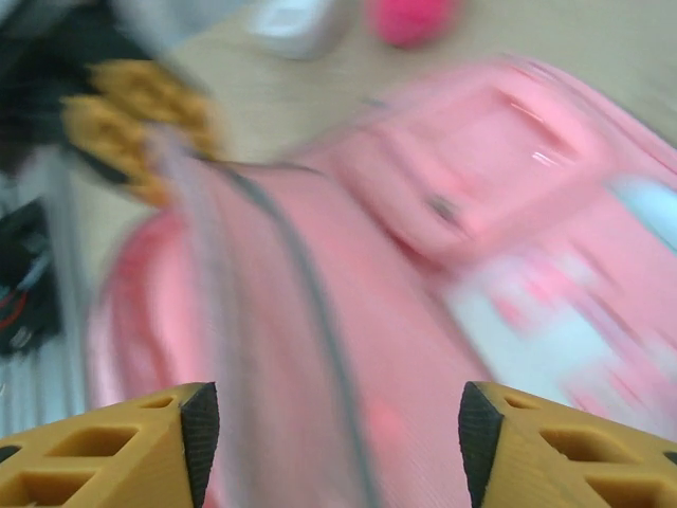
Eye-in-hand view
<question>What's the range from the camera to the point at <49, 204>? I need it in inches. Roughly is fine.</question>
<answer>20in</answer>
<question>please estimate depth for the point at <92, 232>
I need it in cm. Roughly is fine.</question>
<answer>47cm</answer>
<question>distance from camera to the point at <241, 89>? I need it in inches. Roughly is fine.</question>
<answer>20in</answer>
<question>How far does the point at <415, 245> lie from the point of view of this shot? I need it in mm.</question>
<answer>252mm</answer>
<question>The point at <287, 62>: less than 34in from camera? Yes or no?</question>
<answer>Yes</answer>
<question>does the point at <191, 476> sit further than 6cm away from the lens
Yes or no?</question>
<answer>Yes</answer>
